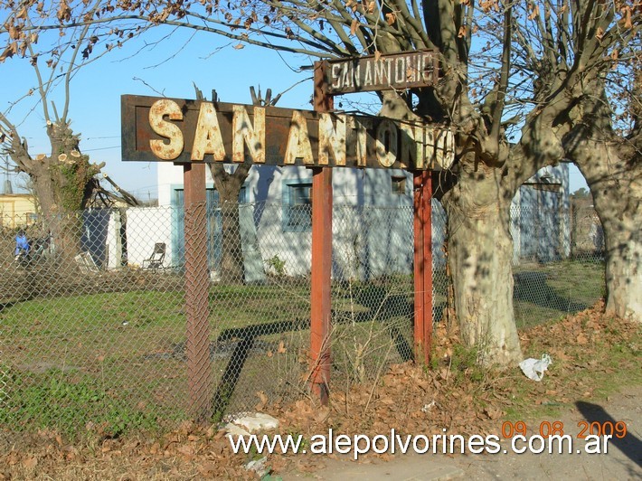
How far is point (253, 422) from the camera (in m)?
5.746
